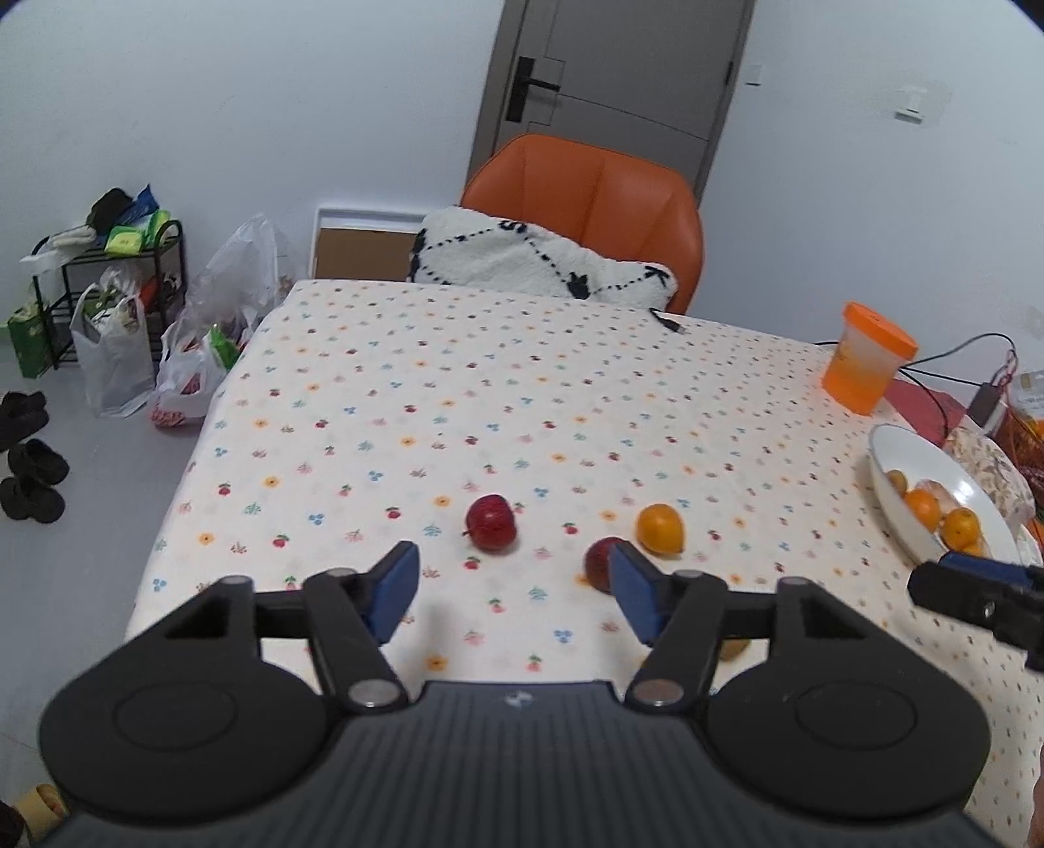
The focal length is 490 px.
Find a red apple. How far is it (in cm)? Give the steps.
Pixel: (491, 522)
Edge pixels: (491, 494), (491, 554)
Apparent span = 554 − 494 = 60 px
Real span ≈ 2.8 cm
Distance = focal length × real span ÷ apparent span = 490 × 2.8 ÷ 60 = 22.9 cm
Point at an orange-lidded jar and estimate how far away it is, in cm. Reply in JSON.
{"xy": [865, 366], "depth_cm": 43.5}
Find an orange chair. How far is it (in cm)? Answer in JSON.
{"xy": [591, 196], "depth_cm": 89.1}
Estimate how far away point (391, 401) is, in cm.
30.2
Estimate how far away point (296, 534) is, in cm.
20.7
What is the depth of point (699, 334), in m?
0.516
